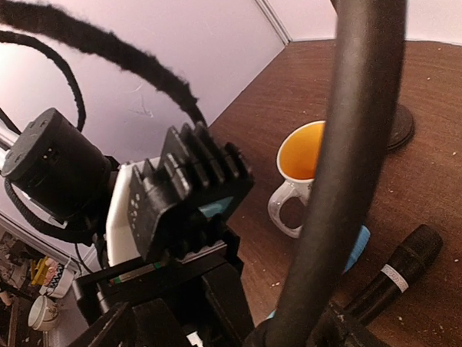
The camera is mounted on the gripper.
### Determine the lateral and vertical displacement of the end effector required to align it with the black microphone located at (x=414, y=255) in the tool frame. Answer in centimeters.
19.4 right, 6.6 down

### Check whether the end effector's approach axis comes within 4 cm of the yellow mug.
No.

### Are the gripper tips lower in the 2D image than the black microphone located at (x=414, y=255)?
Yes.

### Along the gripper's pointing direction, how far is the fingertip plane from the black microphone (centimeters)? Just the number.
9.4

